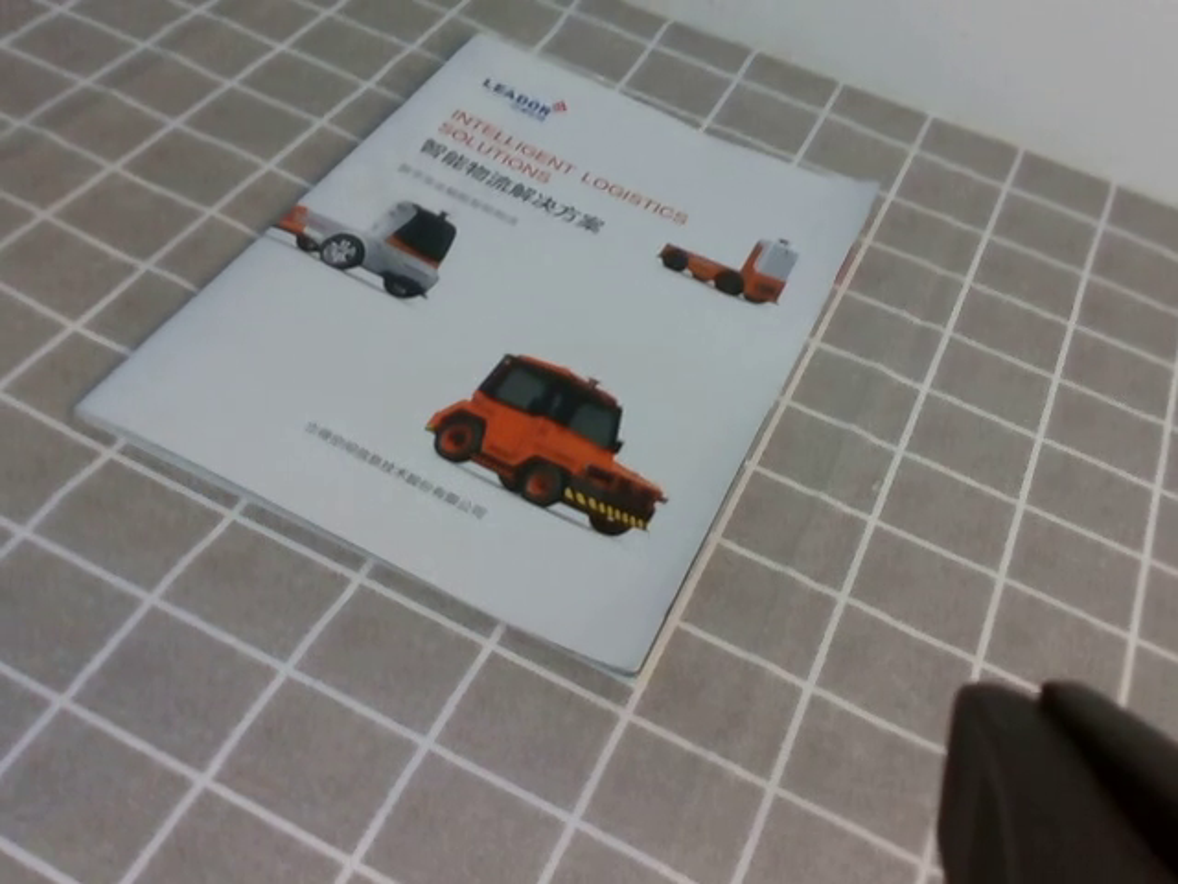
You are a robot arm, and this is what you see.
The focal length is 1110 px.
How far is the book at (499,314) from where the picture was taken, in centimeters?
Approximately 45.1 cm.
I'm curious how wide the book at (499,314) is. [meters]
The book at (499,314): about 0.216 m.
